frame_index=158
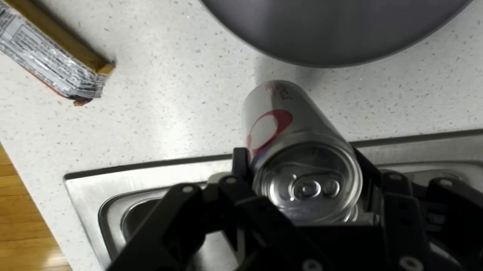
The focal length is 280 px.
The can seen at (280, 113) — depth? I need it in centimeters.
15.8 cm
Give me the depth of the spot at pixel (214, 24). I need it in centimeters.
23.0 cm
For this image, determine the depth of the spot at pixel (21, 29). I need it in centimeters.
20.3 cm
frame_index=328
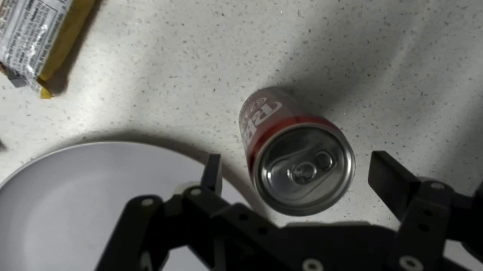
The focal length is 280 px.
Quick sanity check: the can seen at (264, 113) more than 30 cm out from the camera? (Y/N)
N
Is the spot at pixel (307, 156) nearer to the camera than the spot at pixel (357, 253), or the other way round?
The spot at pixel (357, 253)
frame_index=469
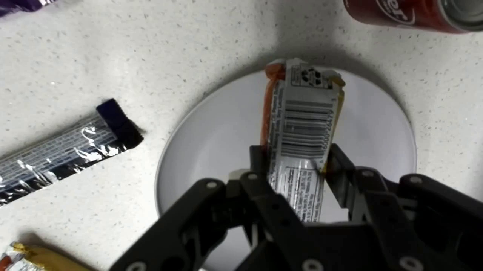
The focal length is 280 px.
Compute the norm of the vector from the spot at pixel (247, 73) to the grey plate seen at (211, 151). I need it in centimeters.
8.1 cm
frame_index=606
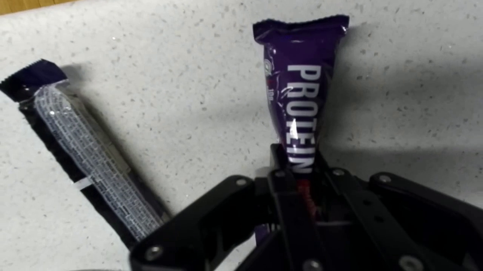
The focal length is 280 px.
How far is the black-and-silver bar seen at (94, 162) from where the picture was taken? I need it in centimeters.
18.1 cm
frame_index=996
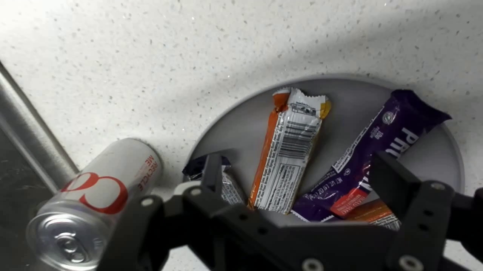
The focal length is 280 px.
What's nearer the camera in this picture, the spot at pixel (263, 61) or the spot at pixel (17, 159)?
The spot at pixel (263, 61)
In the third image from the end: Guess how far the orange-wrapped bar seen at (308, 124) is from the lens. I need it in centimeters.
15.0 cm
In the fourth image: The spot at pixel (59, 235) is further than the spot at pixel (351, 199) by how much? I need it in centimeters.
12.7 cm
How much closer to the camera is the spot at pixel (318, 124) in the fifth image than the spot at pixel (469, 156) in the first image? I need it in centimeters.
6.9 cm
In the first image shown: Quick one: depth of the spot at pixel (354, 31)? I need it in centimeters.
22.8 cm
